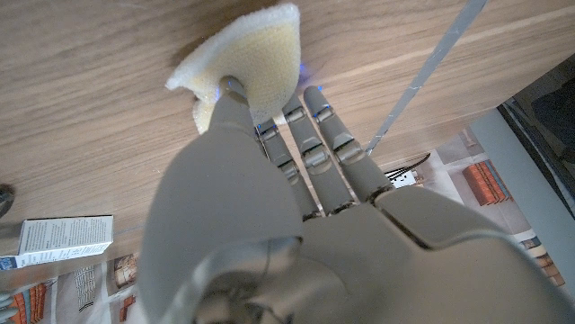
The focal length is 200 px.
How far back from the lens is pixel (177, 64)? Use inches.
About 4.7 in from the camera.
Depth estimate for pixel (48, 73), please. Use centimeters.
That's 10.6 cm.
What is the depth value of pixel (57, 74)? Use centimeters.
Roughly 10.8 cm from the viewpoint.
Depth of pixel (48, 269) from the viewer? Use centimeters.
It's roughly 52.9 cm from the lens.
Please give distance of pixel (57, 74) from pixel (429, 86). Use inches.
Just about 12.2 in.
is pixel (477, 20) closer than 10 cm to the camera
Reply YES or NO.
NO
